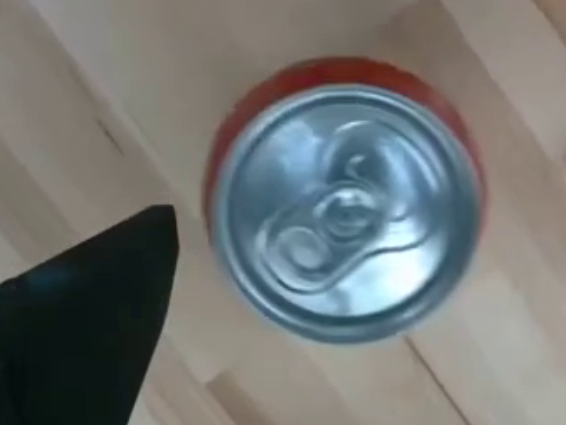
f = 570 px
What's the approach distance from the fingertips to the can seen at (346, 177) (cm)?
0.9 centimeters
